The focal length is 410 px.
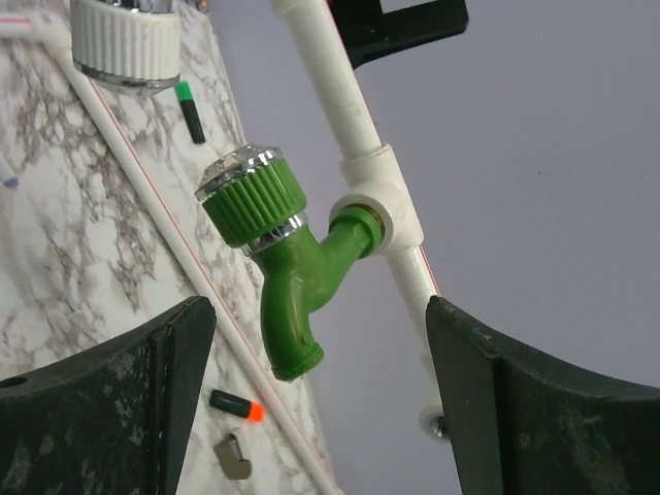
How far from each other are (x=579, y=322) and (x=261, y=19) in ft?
2.585

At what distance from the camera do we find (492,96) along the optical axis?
2.021ft

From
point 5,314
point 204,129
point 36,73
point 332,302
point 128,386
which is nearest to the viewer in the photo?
point 128,386

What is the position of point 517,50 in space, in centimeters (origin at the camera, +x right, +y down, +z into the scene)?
(27.4, -29.9, 59.6)

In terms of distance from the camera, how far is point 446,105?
2.129ft

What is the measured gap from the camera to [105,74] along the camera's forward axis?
14.3 cm

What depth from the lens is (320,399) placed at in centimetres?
80.7

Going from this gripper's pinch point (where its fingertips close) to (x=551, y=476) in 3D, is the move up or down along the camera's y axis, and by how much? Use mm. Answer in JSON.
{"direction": "down", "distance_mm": 18}

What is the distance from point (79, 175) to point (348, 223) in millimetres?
430

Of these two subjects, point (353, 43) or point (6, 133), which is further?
point (6, 133)

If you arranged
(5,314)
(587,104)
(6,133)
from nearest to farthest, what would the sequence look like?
(5,314), (6,133), (587,104)

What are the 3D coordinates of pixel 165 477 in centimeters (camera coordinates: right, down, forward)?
(-4.4, 6.0, 10.6)

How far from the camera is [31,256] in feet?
1.368

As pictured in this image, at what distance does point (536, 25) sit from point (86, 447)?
71.3cm

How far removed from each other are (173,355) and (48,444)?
0.047m

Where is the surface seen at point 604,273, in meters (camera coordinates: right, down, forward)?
(0.389, 0.033, 0.572)

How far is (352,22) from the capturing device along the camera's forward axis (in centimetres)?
24.4

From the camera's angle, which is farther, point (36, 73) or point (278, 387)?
point (278, 387)

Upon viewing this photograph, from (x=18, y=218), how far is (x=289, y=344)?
1.365 ft

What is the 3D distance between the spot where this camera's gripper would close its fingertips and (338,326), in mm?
644

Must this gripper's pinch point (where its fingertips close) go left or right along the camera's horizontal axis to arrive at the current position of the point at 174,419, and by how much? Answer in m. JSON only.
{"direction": "left", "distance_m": 0.038}

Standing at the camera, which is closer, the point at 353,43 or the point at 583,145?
the point at 353,43

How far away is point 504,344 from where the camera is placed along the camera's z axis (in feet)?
0.308

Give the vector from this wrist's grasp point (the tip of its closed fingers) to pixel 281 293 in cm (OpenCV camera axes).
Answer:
(-1.4, -0.3, 0.2)

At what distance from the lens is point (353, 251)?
193mm

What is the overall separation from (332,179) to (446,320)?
663mm

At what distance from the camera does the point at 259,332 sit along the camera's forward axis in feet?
2.332
